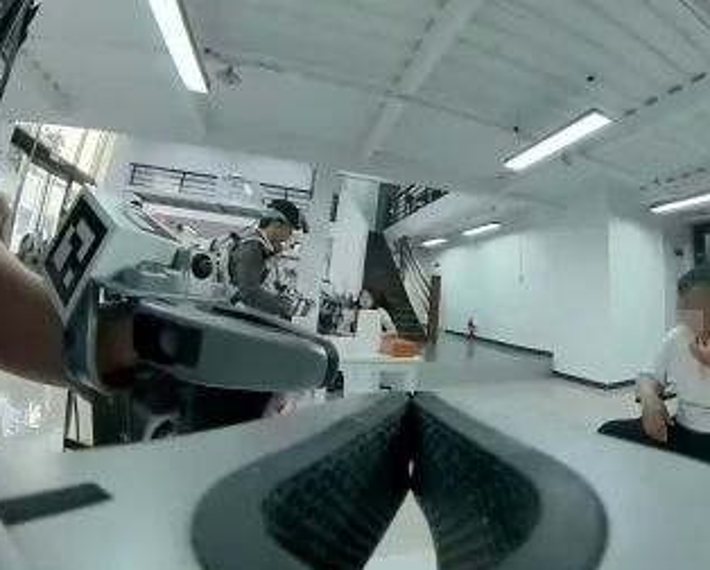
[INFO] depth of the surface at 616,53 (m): 1.6
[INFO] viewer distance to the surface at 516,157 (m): 2.7
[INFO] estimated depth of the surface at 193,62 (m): 2.0
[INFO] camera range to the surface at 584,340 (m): 4.1
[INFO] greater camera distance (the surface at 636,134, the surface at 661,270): surface at 661,270
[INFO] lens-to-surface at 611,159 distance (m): 3.1
